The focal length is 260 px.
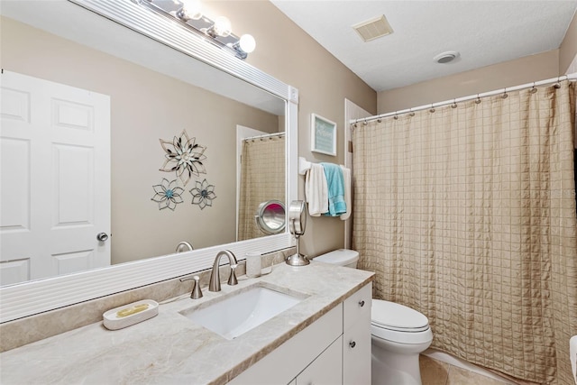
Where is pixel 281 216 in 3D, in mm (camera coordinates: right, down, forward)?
(-42, 151, 1623)

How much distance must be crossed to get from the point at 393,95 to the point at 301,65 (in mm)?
1456

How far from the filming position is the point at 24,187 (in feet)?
2.37

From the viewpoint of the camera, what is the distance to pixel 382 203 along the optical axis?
2199 mm

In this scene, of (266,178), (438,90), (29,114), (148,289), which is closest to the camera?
(29,114)

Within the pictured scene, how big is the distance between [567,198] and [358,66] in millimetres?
1697

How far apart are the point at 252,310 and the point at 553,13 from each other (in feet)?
8.10

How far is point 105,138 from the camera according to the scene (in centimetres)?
87

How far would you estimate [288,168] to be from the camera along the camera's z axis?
1.64m

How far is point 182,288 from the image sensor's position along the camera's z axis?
1055 millimetres

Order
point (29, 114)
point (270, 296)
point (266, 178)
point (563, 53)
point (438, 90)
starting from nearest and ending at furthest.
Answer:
point (29, 114) < point (270, 296) < point (266, 178) < point (563, 53) < point (438, 90)

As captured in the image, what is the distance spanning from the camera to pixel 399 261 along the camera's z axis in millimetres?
2109

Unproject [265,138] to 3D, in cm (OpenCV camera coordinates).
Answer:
(-13, -31, 151)

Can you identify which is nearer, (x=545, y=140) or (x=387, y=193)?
(x=545, y=140)

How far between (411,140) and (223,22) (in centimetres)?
162

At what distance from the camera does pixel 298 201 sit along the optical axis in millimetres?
1550

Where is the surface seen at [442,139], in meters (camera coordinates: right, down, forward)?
(1.15, -0.40, 1.96)

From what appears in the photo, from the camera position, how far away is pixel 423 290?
1.99 meters

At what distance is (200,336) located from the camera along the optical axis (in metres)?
0.73

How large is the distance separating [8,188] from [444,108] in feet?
7.76

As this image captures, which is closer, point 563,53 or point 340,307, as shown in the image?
point 340,307

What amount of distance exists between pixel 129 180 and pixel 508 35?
253 cm
